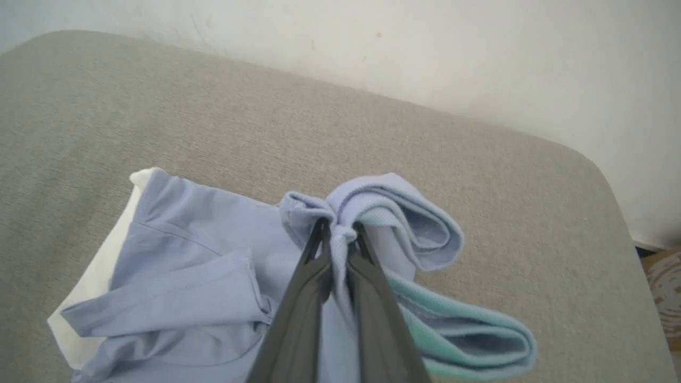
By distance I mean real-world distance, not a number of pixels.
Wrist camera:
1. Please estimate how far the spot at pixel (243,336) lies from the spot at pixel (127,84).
39.9 cm or so.
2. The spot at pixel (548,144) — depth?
The depth is 43.7 cm.
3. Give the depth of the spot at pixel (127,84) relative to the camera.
Around 37.9 cm.
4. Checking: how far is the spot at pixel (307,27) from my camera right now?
About 50.2 cm.
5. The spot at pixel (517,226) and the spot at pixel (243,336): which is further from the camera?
The spot at pixel (517,226), it's more distant.
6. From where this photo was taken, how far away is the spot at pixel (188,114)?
It's about 35.0 cm away.
